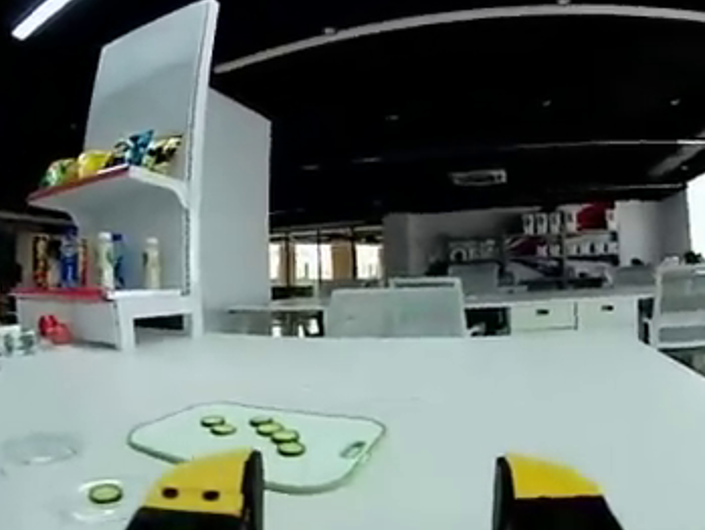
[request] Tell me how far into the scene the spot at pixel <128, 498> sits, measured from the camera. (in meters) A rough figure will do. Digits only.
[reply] 0.3
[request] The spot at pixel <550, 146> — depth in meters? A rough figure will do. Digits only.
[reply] 4.9
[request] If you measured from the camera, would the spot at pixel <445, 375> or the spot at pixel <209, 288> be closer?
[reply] spot at pixel <445, 375>
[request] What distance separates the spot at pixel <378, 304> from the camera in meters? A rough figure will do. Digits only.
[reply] 1.4
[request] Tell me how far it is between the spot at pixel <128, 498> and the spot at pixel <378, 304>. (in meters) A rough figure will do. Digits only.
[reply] 1.1
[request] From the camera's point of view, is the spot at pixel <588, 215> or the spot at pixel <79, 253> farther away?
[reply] spot at pixel <588, 215>
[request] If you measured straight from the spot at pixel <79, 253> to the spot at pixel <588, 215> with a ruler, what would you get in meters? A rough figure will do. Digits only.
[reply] 6.0
